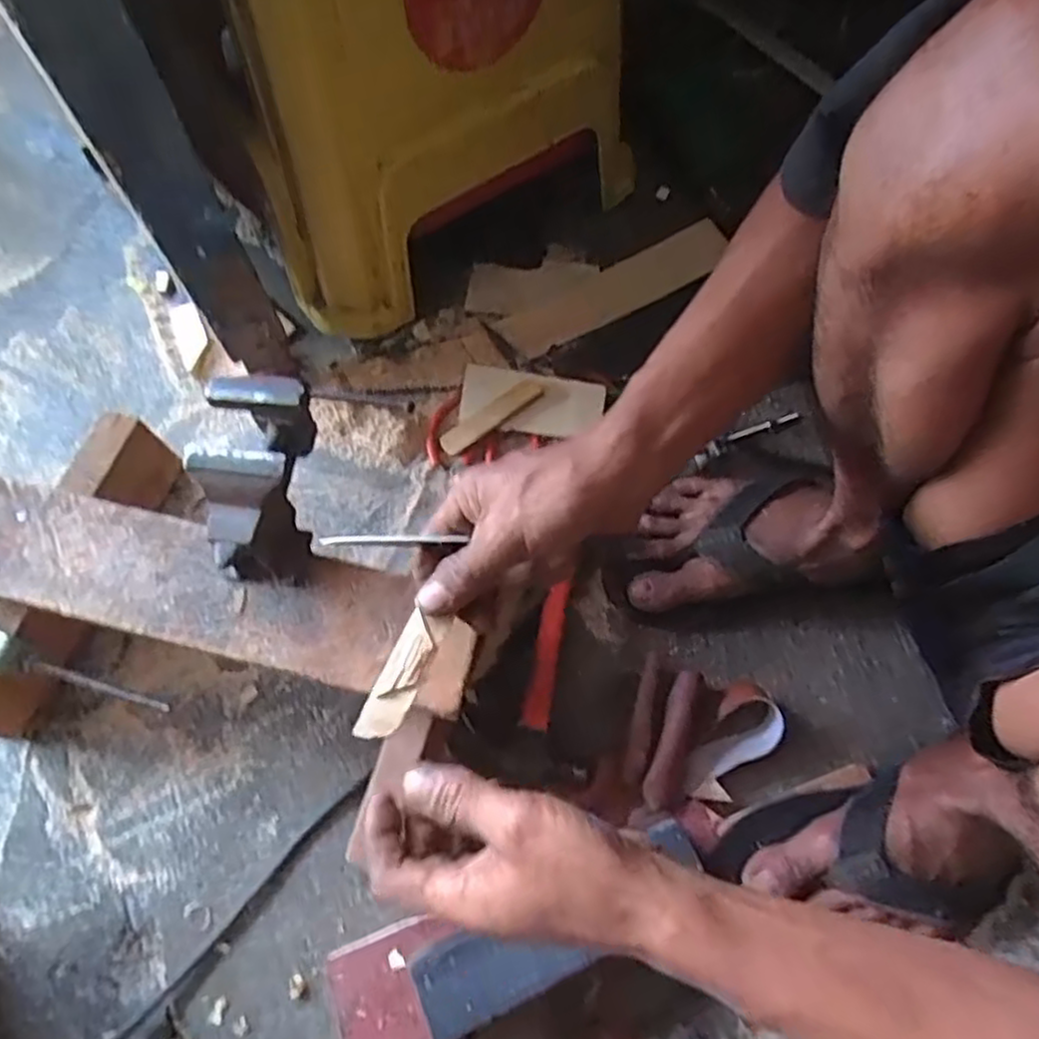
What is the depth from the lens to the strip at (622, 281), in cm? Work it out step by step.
Edges: (508, 344), (724, 240)
True size across the line of sight: about 22.9 cm
Apparent size = sqrt((724 - 508)^2 + (344 - 240)^2) = 240 px
Focal length: about 730 px
Distance from the camera = focal length * true size / apparent size = 730 * 22.9 / 240 = 69.7 cm
